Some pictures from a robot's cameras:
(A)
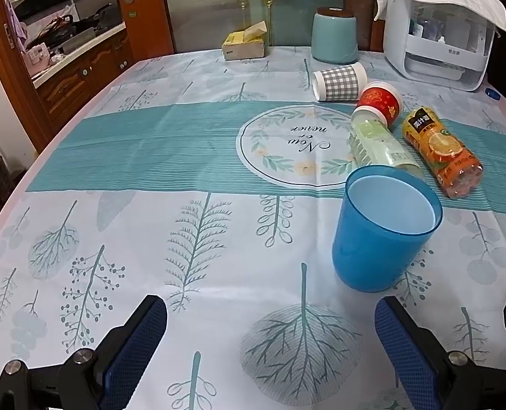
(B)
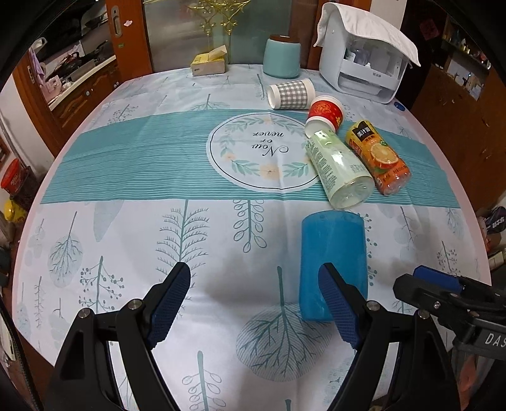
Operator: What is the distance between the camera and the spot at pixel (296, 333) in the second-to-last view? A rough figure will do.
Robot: 21cm
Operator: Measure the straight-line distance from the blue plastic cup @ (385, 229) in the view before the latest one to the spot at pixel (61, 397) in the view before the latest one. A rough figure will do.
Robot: 18cm
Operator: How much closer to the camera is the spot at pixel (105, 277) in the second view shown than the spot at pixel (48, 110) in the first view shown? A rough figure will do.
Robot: 90cm
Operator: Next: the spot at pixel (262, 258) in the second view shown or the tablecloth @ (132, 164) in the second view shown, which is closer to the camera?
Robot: the spot at pixel (262, 258) in the second view shown
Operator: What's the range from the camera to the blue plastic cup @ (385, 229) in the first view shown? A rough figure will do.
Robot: 16cm
